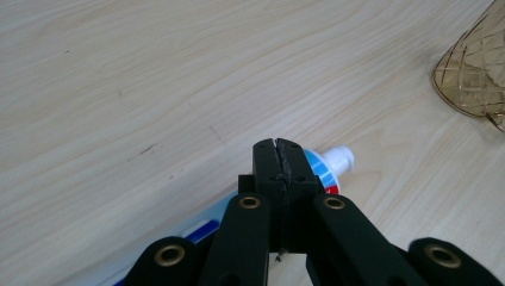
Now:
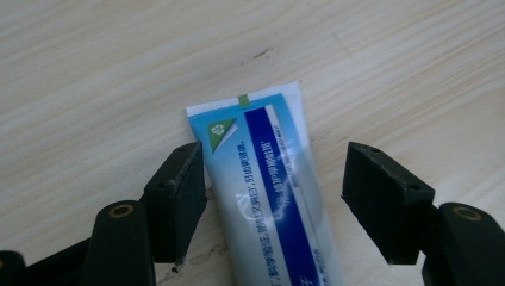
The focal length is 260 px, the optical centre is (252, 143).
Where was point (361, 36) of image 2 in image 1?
[233, 126]
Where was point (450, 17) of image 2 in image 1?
[301, 105]
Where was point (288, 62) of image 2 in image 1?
[171, 154]
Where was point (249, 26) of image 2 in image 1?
[137, 127]
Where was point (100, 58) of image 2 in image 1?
out of view
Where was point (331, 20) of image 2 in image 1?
[208, 116]
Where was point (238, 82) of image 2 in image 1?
[125, 177]
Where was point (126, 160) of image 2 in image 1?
out of view
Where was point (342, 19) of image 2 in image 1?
[217, 114]
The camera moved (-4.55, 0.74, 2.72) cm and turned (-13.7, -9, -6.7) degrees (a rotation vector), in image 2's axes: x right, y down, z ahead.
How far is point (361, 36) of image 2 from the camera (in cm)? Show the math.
Match in image 1: (233, 126)
Lens distortion: small
Without the rotation = (233, 126) rotated by (13.7, 9, 6.7) degrees = (280, 61)
Parallax in x = 280 − 361 = -81 px
Pixels from centre = 280 − 252 = 28 px
Depth = (focal length × move right − pixels from centre × move ahead) / parallax = (260 × (-4.55) − 28 × 2.72) / (-81) = (-1183 − 76.16) / (-81) = -1259.16 / (-81) = 15.5 cm
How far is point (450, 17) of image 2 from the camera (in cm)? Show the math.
Match in image 1: (301, 105)
Lens distortion: small
Without the rotation = (301, 105) rotated by (13.7, 9, 6.7) degrees = (358, 44)
Parallax in x = 358 − 450 = -92 px
Pixels from centre = 358 − 252 = 106 px
Depth = (focal length × move right − pixels from centre × move ahead) / parallax = (260 × (-4.55) − 106 × 2.72) / (-92) = (-1183 − 288.32) / (-92) = -1471.32 / (-92) = 16.0 cm
